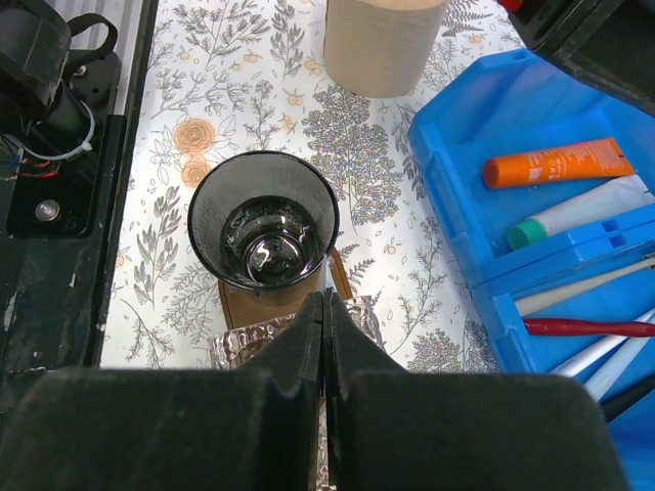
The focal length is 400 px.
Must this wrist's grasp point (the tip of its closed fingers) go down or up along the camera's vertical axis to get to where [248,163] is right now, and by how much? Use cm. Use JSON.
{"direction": "up", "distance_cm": 7.0}

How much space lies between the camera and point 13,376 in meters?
0.314

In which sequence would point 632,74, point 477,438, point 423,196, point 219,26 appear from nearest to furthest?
point 477,438 → point 632,74 → point 423,196 → point 219,26

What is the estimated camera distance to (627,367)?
341 mm

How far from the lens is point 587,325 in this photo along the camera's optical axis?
0.333 metres

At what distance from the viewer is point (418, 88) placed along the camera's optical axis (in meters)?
0.418

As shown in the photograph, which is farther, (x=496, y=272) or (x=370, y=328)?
(x=496, y=272)

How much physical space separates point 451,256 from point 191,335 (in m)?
0.236

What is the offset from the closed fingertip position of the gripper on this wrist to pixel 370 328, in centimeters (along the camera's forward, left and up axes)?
(8.8, -2.7, -2.7)

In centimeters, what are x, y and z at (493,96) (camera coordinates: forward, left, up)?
(33.0, -13.7, 12.7)

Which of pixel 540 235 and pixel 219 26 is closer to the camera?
pixel 540 235

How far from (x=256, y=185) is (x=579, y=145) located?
321 millimetres

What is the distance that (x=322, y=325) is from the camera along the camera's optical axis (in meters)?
0.111

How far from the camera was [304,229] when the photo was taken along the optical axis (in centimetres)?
27.0

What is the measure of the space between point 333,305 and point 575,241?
0.202 meters

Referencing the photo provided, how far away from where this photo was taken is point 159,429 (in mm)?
32

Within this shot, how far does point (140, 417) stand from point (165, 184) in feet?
1.216

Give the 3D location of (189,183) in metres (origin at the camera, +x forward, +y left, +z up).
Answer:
(0.371, 0.128, 0.061)

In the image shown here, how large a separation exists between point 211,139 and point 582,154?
0.353 m

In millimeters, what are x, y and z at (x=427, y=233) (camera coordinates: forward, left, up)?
(370, -91, 15)

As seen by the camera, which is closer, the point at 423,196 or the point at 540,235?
the point at 540,235

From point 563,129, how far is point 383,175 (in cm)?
19.9

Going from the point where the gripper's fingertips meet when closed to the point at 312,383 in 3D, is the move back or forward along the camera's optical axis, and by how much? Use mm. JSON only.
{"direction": "back", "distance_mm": 76}

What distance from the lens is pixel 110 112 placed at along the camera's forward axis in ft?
1.275

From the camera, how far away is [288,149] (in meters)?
0.387

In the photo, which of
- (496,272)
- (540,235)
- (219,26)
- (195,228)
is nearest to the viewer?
(195,228)

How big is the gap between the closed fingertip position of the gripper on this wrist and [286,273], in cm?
12.1
